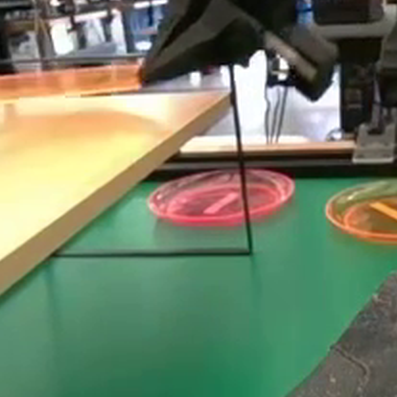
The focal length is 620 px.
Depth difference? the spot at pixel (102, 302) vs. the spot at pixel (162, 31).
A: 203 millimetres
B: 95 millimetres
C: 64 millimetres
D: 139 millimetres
B
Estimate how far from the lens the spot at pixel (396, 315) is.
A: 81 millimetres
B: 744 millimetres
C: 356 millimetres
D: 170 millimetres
A
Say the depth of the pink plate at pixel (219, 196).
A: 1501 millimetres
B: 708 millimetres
B
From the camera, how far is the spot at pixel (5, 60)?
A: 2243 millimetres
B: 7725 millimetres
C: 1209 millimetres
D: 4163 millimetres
D
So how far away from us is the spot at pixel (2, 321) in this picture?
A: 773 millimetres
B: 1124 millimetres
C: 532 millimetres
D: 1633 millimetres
C
